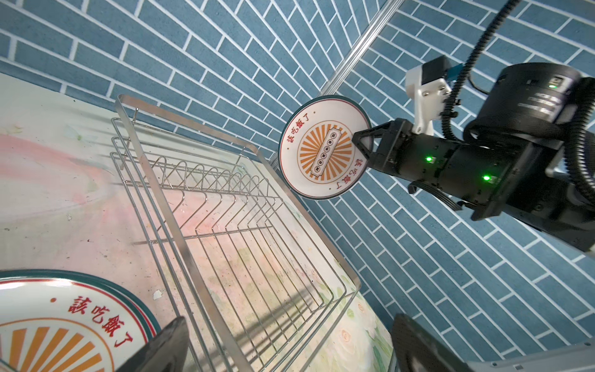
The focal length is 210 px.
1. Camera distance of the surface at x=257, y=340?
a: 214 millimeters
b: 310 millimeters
b
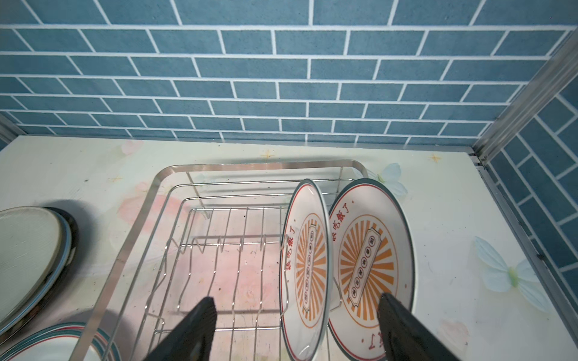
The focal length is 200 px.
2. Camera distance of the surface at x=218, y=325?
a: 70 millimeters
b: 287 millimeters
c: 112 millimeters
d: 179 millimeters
b
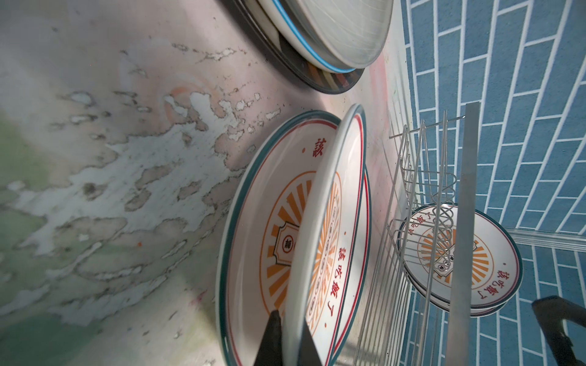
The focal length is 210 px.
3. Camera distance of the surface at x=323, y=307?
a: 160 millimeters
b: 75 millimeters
a
